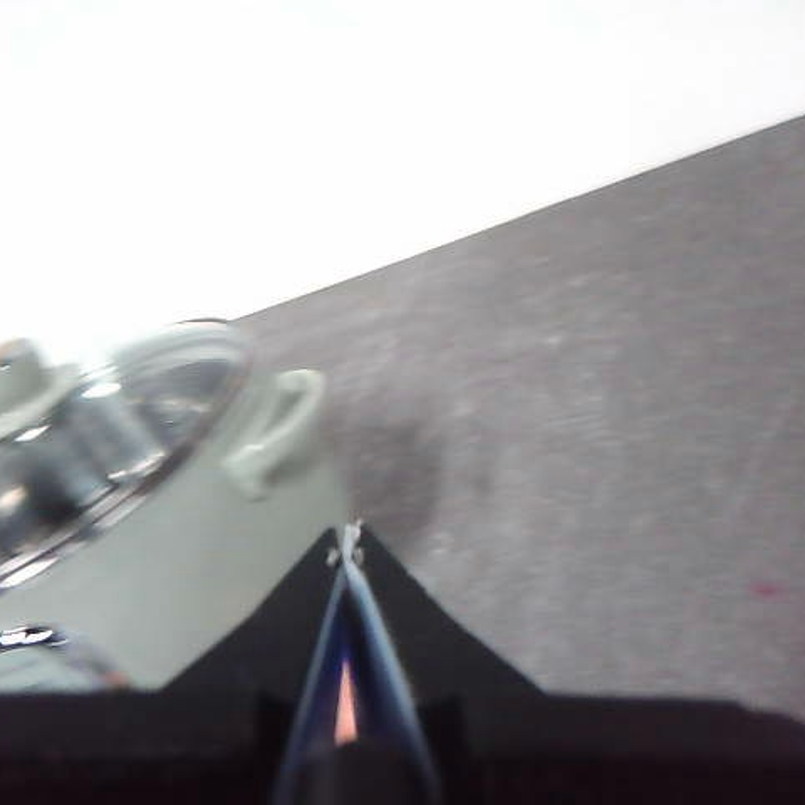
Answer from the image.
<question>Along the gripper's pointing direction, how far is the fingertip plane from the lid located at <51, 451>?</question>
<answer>About 25.1 centimeters along the axis.</answer>
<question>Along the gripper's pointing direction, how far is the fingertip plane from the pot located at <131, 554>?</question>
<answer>About 15.3 centimeters along the axis.</answer>
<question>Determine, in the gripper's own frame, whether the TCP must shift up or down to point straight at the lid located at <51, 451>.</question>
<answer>The gripper should go down.</answer>
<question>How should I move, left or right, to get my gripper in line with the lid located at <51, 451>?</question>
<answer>Going by the photo, left.</answer>
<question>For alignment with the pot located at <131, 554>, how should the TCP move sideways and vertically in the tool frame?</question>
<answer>Shift 8.8 centimeters left and 10.0 centimeters down.</answer>
